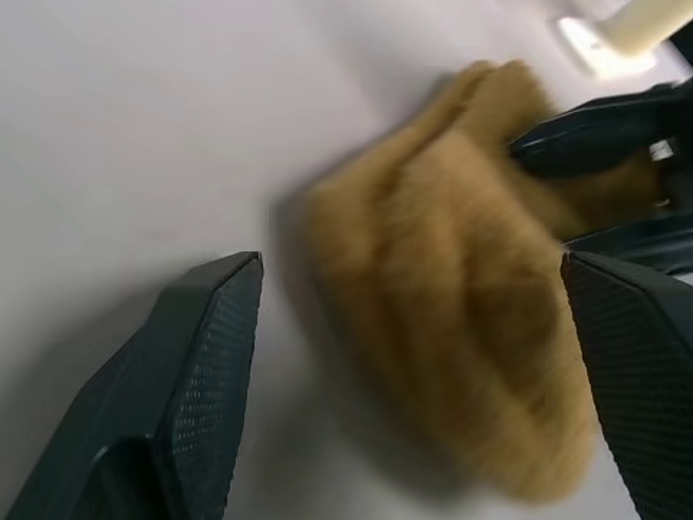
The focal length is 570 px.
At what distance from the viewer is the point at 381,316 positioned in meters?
0.105

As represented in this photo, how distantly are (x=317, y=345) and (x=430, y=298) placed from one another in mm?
22

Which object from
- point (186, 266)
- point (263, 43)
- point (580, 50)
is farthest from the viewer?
point (580, 50)

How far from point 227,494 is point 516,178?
4.98 inches

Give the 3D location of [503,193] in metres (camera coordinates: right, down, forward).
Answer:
(0.038, -0.016, 0.134)

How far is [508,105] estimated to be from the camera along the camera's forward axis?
7.27 inches

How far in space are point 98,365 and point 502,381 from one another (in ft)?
0.227

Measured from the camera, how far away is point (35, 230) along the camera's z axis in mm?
81

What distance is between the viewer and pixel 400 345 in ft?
0.341

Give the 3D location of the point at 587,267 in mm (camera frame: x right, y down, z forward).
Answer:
(41, 1, 95)

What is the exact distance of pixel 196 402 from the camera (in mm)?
69

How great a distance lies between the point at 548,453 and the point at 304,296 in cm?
5.3

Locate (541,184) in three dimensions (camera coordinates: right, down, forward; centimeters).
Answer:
(6.2, -2.4, 17.9)

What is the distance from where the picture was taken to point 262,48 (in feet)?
0.441

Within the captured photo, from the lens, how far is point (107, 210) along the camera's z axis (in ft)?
0.291

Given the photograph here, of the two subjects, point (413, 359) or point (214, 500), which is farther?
point (413, 359)

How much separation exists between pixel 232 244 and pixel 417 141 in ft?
0.211

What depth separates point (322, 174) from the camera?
0.123m

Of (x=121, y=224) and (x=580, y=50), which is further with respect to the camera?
(x=580, y=50)

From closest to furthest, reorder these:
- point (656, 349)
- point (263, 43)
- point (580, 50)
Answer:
point (656, 349) → point (263, 43) → point (580, 50)

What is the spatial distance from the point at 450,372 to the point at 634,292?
3.6 cm

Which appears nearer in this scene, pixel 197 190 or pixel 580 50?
pixel 197 190

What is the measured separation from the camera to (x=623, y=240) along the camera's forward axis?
0.519ft
